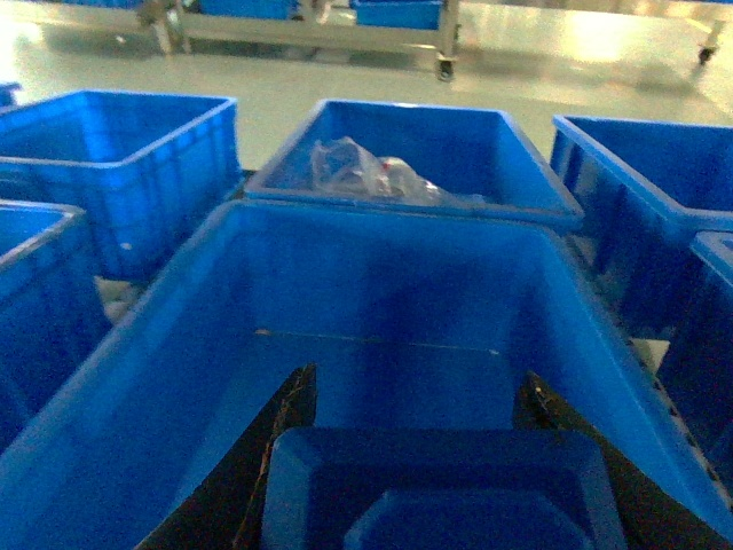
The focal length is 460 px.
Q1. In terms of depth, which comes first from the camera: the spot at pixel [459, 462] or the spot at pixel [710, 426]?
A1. spot at pixel [459, 462]

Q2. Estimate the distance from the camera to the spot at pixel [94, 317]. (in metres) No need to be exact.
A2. 0.45

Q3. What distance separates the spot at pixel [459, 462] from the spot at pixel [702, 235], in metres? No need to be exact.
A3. 0.48

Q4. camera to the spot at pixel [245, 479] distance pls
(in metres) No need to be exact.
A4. 0.07

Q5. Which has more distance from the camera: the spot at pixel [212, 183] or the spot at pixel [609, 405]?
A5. spot at pixel [212, 183]

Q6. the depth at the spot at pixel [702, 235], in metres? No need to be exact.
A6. 0.43

